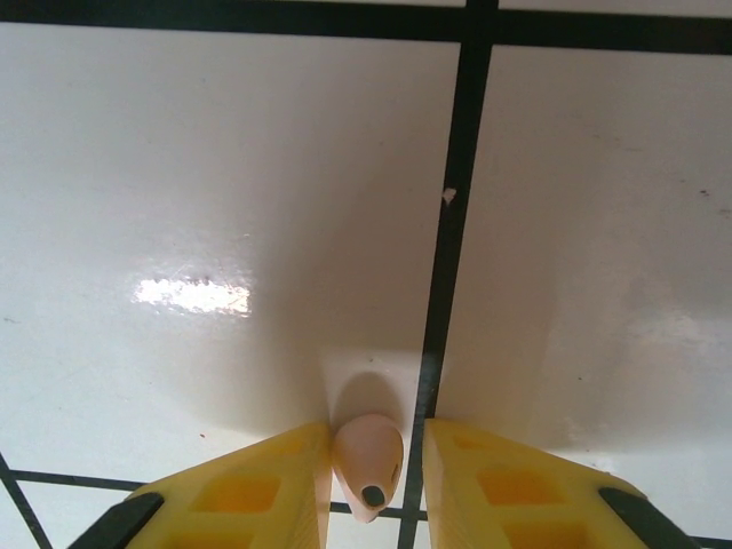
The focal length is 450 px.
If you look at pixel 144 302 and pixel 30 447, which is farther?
pixel 30 447

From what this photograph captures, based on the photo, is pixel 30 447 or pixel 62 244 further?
pixel 30 447

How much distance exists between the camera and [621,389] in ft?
0.269

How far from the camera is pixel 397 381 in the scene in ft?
0.280

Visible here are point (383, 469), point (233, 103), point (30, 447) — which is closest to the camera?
point (233, 103)

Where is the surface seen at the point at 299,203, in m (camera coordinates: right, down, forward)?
(-0.010, -0.012, 0.069)

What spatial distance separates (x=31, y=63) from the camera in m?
0.062

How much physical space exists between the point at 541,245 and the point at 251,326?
0.168 ft

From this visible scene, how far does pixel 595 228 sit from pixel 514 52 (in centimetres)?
2.8

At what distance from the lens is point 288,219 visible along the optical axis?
0.070 metres

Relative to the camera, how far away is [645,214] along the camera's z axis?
6.5 cm

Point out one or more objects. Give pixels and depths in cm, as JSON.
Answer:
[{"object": "pale pink earbud", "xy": [366, 452], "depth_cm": 8.4}, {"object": "tabletop", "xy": [173, 172], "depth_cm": 6.8}]

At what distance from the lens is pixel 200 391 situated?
3.58 inches

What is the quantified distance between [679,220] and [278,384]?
7.3 cm

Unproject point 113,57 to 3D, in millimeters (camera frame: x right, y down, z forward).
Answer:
(-34, -30, 61)

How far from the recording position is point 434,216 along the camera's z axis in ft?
0.224

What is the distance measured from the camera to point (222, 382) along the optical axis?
8.9 centimetres

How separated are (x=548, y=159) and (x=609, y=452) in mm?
63
